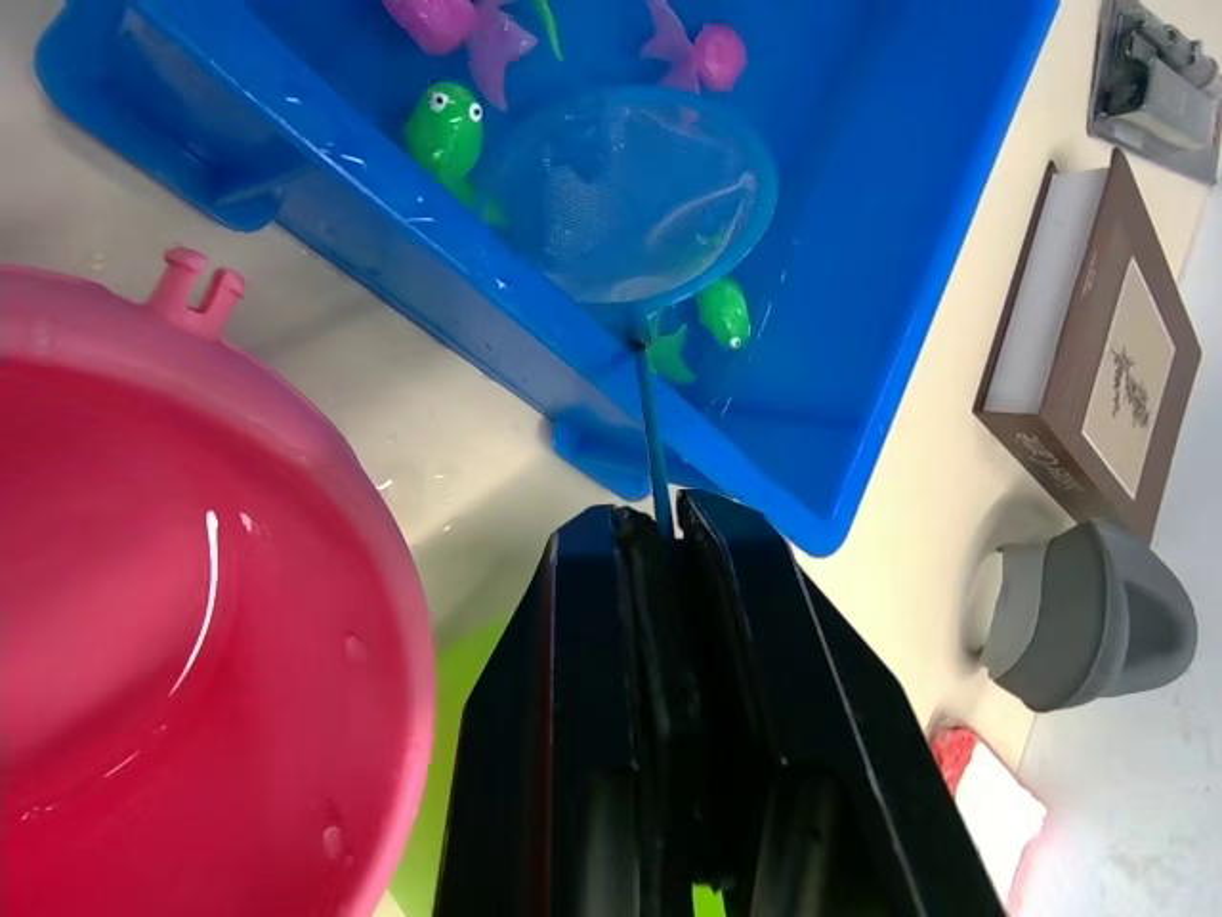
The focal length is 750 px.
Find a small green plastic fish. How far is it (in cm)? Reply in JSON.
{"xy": [443, 132], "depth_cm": 17.6}
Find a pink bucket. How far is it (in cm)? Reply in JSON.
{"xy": [218, 644], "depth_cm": 15.9}
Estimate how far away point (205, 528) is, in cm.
15.6
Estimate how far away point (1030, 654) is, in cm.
38.8
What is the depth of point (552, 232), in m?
0.172
